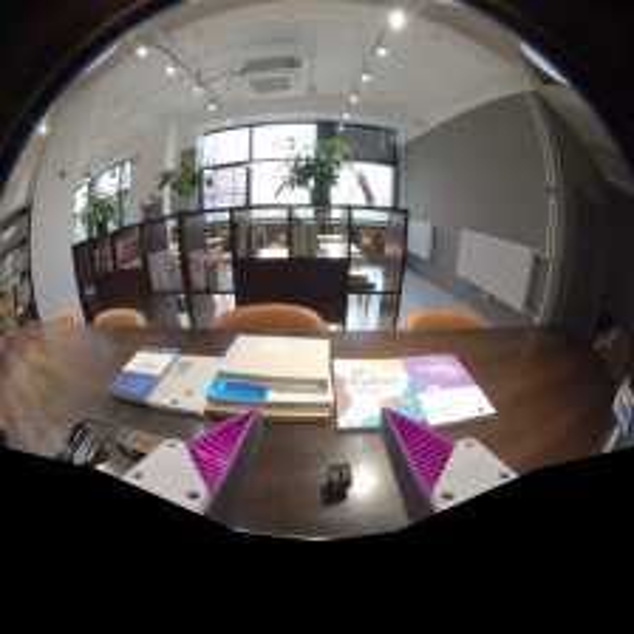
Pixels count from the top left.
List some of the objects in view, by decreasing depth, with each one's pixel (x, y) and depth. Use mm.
- white radiator: [420, 236]; 4704 mm
- white radiator: [502, 270]; 2336 mm
- dark wooden bookshelf: [324, 287]; 1657 mm
- green potted plant: [185, 179]; 1579 mm
- green potted plant: [315, 168]; 1437 mm
- orange chair: [425, 318]; 953 mm
- orange chair: [261, 315]; 940 mm
- orange chair: [117, 318]; 912 mm
- blue book: [151, 363]; 597 mm
- thick beige book: [275, 363]; 537 mm
- white book: [182, 389]; 533 mm
- purple book: [448, 394]; 531 mm
- small black device: [338, 474]; 331 mm

